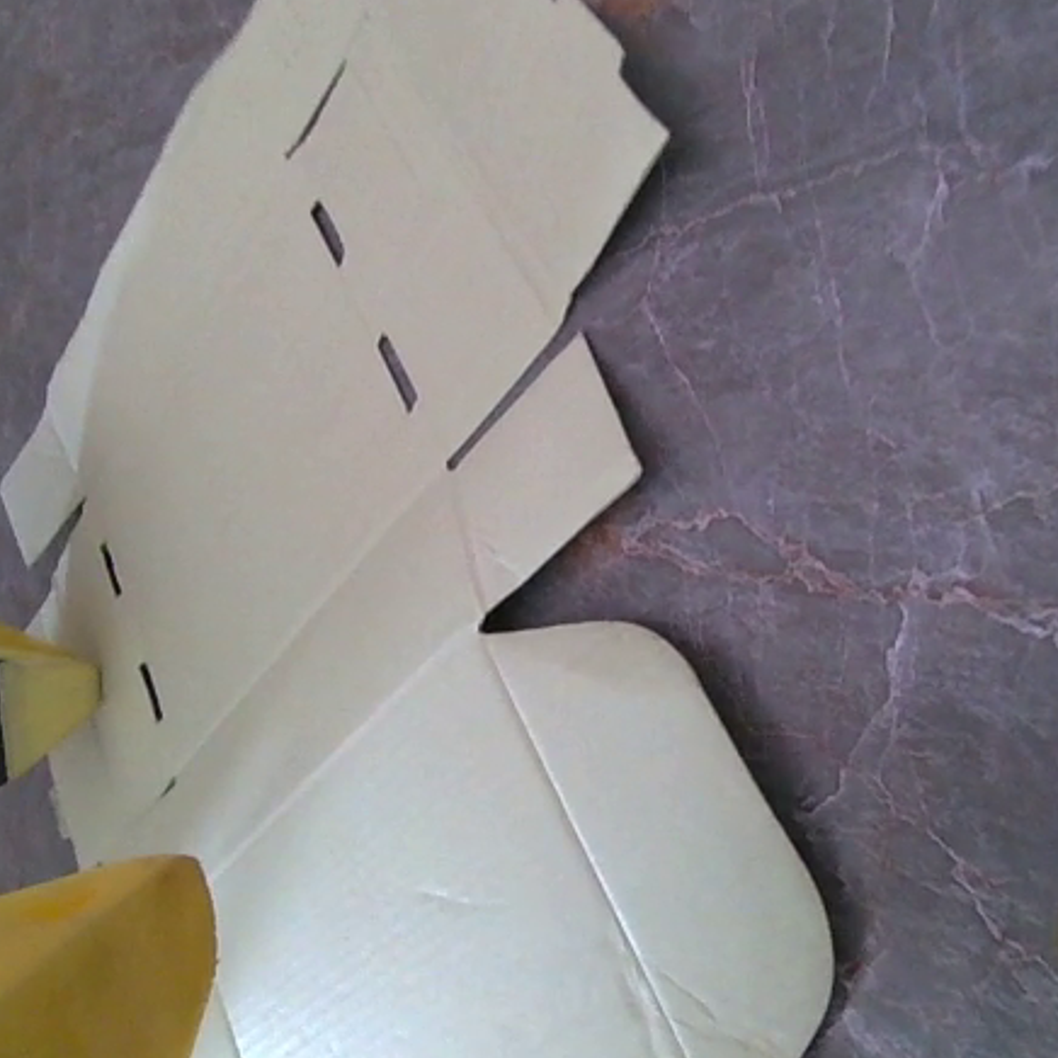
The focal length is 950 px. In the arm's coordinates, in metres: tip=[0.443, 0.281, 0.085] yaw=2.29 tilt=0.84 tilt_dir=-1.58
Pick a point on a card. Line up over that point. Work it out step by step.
Card: pixel (333, 447)
Spot straight below the gripper: (897, 792)
Error right in the picture ≈ -0.140 m
Error up in the picture ≈ 0.066 m
Picture right, in the arm's axes = (cos(yaw), sin(yaw)) = (cos(2.29), sin(2.29)) = (-0.659, 0.752)
Picture up, in the arm's axes = (-sin(yaw), cos(yaw)) = (-0.752, -0.659)
Move = error right × picture right + error up × picture up = -0.140 × (-0.659, 0.752) + 0.066 × (-0.752, -0.659) = (0.043, -0.149) m
New position = tip + move = (0.443, 0.281) + (0.043, -0.149) = (0.486, 0.132) m
Distance to move = √(0.043² + (-0.149)²) = 0.155 m
Lined up to begin with (within 0.02 m)? 0.155 ≥ 0.02, so no
